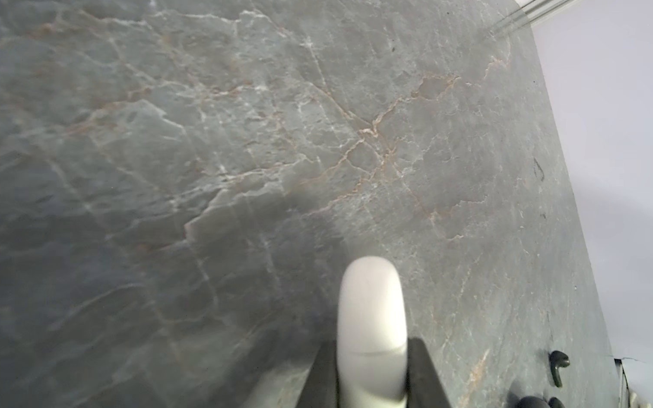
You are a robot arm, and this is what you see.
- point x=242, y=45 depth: 12cm.
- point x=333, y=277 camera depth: 13cm.
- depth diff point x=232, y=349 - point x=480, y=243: -12cm.
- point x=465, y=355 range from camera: 18cm.
